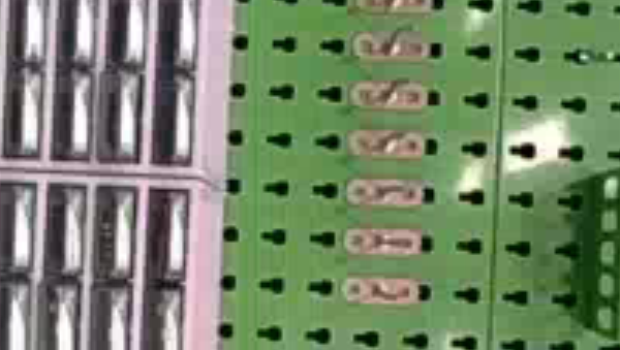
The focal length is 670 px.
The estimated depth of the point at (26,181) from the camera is 0.537 metres.
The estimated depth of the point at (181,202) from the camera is 0.532 metres.
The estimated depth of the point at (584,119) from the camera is 0.693 metres.
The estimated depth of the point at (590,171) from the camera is 0.687 metres.
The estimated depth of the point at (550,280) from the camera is 0.677 metres.
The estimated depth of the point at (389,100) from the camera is 0.696 metres.
